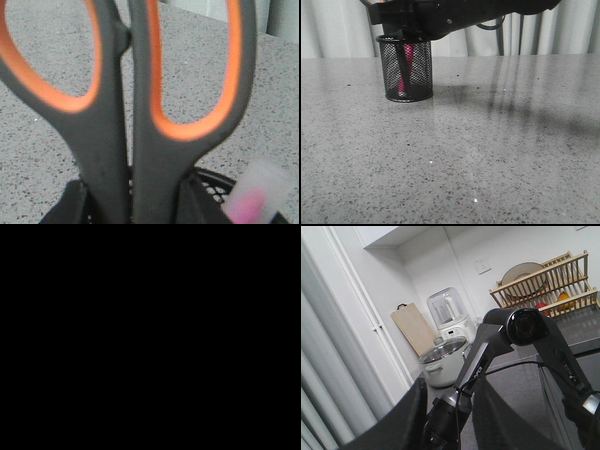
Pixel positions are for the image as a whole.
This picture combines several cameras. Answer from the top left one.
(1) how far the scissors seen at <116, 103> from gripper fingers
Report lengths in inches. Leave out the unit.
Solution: 1.6
